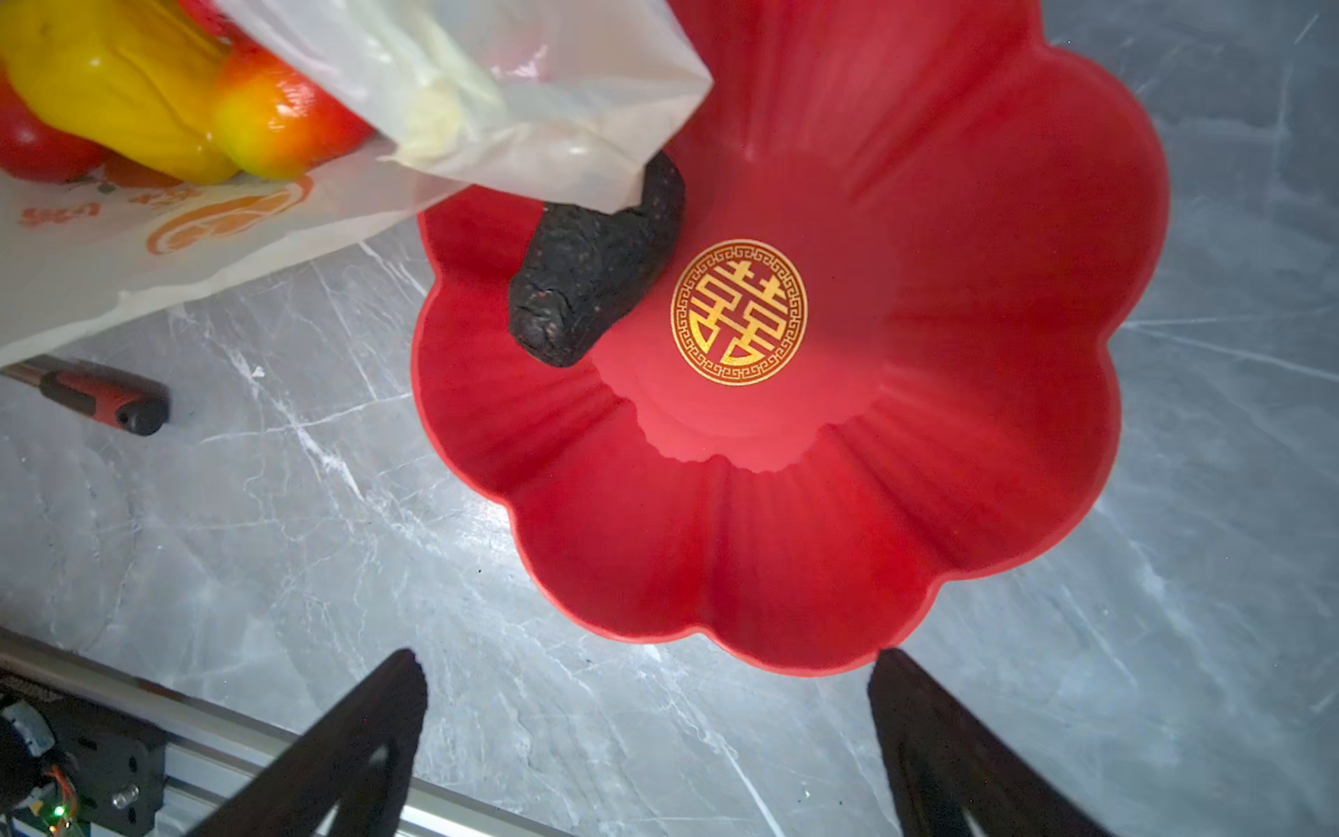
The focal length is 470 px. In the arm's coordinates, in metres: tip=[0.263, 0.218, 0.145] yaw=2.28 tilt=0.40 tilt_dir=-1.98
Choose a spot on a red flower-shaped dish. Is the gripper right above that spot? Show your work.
Red flower-shaped dish: at (755, 486)
Going straight down, the gripper lands at: (697, 493)
Offset right in the image ≈ 0.026 m
Offset up in the image ≈ 0.003 m
Image right, in the arm's axes = (cos(yaw), sin(yaw)) = (cos(2.28), sin(2.28)) = (-0.651, 0.759)
Image up, in the arm's axes = (-sin(yaw), cos(yaw)) = (-0.759, -0.651)
Move = offset right × image right + offset up × image up = 0.026 × (-0.651, 0.759) + 0.003 × (-0.759, -0.651) = (-0.019, 0.018) m
Goal = tip + move = (0.263, 0.218) + (-0.019, 0.018) = (0.244, 0.236) m
Length of the move = √((-0.019)² + 0.018²) = 0.026 m
Lined up (within 0.02 m)? 0.026 ≥ 0.02, so no
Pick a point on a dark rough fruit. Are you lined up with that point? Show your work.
Dark rough fruit: at (597, 257)
Going straight down, the gripper lands at: (697, 493)
Offset right in the image ≈ -0.032 m
Offset up in the image ≈ 0.091 m
Image right, in the arm's axes = (cos(yaw), sin(yaw)) = (cos(2.28), sin(2.28)) = (-0.651, 0.759)
Image up, in the arm's axes = (-sin(yaw), cos(yaw)) = (-0.759, -0.651)
Move = offset right × image right + offset up × image up = -0.032 × (-0.651, 0.759) + 0.091 × (-0.759, -0.651) = (-0.048, -0.084) m
Goal = tip + move = (0.263, 0.218) + (-0.048, -0.084) = (0.215, 0.134) m
Length of the move = √((-0.048)² + (-0.084)²) = 0.097 m
Lined up (within 0.02 m)? 0.097 ≥ 0.02, so no
